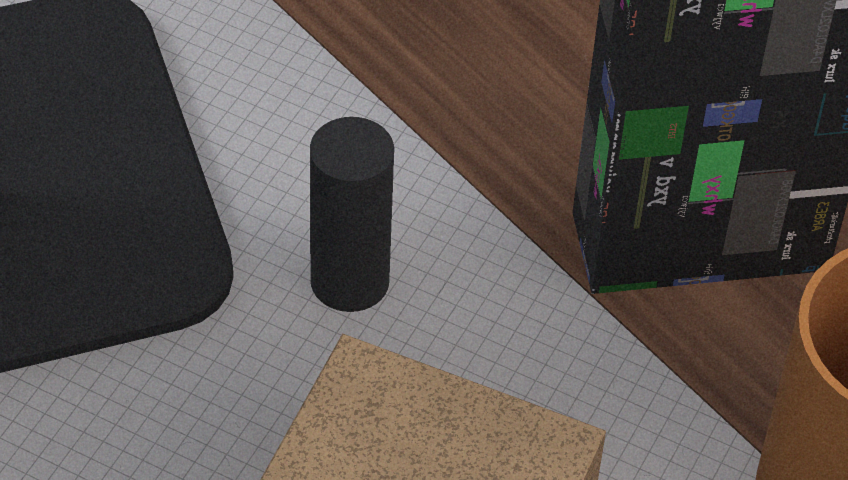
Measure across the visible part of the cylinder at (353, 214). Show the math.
Physical span ~ 2.8 cm
Edge pixels: (310, 214), (391, 214)
Apparent span = 391 - 310 = 81 px
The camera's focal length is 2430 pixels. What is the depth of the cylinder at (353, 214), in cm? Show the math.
Distance = focal length * physical span / apparent span = 2430 * 2.8 / 81 = 84.0 cm
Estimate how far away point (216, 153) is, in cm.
93.1
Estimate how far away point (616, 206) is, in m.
0.853
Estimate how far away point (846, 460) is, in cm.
76.7
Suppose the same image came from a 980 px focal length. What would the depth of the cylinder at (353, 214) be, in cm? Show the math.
Distance = focal length * physical span / apparent span = 980 * 2.8 / 81 = 33.9 cm
